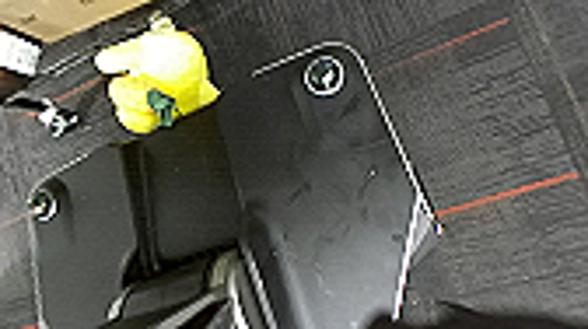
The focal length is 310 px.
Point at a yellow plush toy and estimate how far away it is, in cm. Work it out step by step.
Location: (162, 89)
Edge pixels: (113, 99), (202, 51)
Size in the image = √((202 - 113)² + (99 - 51)²) = 101 px
Physical size ≈ 20.1 cm
Depth = focal length · physical size / size in the image = 310 · 20.1 / 101 = 61.7 cm
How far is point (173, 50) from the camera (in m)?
0.613
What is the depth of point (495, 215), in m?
0.625
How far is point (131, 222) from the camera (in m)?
0.500
